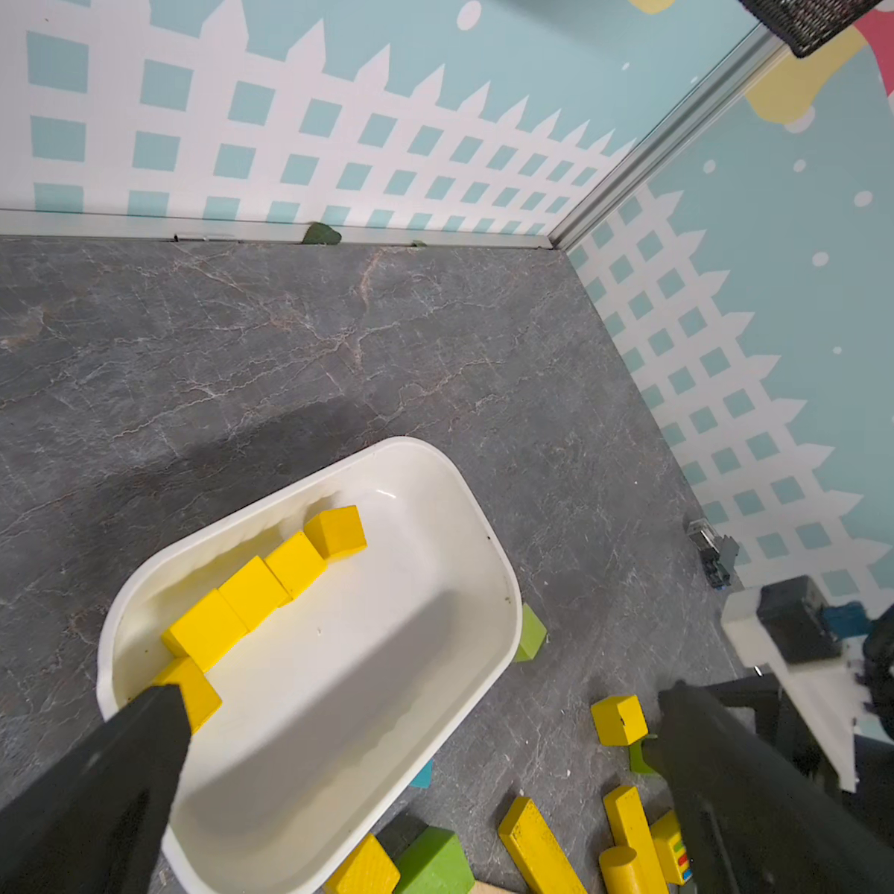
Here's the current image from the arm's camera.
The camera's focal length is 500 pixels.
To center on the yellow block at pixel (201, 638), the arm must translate left.
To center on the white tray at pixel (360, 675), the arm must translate left.
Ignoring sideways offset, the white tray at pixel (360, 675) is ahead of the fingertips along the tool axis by 168 mm.
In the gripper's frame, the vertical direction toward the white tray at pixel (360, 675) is down.
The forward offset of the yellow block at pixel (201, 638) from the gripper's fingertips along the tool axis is 130 mm.
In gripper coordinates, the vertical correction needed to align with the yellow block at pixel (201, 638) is 124 mm down.
